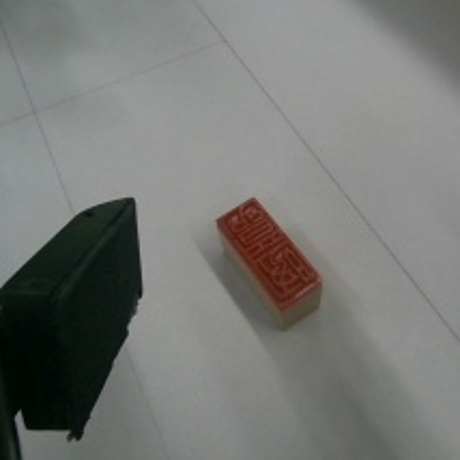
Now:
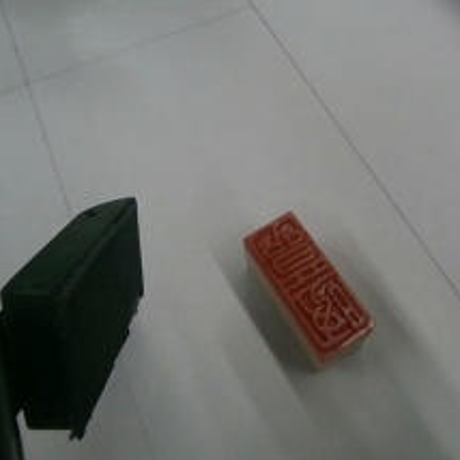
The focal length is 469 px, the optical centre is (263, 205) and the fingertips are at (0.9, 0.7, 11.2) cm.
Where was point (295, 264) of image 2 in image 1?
[257, 236]
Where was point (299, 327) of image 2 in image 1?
[261, 284]
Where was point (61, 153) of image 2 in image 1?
[65, 167]
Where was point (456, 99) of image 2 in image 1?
[398, 108]
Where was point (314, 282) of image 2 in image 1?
[273, 249]
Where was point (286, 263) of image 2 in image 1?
[250, 236]
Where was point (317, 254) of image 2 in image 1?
[274, 228]
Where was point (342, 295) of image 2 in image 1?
[295, 258]
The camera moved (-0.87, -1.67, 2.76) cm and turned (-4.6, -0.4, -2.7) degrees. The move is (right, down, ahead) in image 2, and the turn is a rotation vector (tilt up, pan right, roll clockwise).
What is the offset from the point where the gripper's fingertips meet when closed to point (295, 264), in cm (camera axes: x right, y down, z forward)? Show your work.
Same point in image 1: (257, 236)
Lens distortion: small
With the camera's turn undone = (257, 236) rotated by (4.6, 0.4, 2.7) degrees = (260, 198)
Shift in y = 198 − 264 = -66 px
Pixels from centre = 198 − 205 = -7 px
Depth = (focal length × move down − pixels from centre × move ahead) ÷ shift = (469 × (-1.67) − (-7) × 2.76) ÷ (-66) = (-783.23 − (-19.32)) ÷ (-66) = -763.91 ÷ (-66) = 11.6 cm
Right of the camera = (x − centre x) × depth ÷ focal length = (295 − 263) × 11.6 ÷ 469 = 0.8 cm
Down from the camera = (y − centre y) × depth ÷ focal length = (264 − 205) × 11.6 ÷ 469 = 1.5 cm
Offset = (right, down, depth) − fingertips = (0.8, 1.5, 11.6) − (0.9, 0.7, 11.2) = (-0.1, 0.8, 0.4) cm
Between the fingers? yes
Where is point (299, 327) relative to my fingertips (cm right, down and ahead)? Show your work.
Same point in image 1: (261, 284)
Lens distortion: small
With the camera's turn undone = (261, 284) rotated by (4.6, 0.4, 2.7) degrees = (261, 246)
Shift in y = 246 − 327 = -81 px
Pixels from centre = 246 − 205 = 41 px
Depth = (focal length × move down − pixels from centre × move ahead) ÷ shift = (469 × (-1.67) − 41 × 2.76) ÷ (-81) = (-783.23 − 113.16) ÷ (-81) = -896.39 ÷ (-81) = 11.1 cm
Right of the camera = (x − centre x) × depth ÷ focal length = (299 − 263) × 11.1 ÷ 469 = 0.9 cm
Down from the camera = (y − centre y) × depth ÷ focal length = (327 − 205) × 11.1 ÷ 469 = 2.9 cm
Offset = (right, down, depth) − fingertips = (0.9, 2.9, 11.1) − (0.9, 0.7, 11.2) = (0.0, 2.2, -0.1) cm
Between the fingers? no
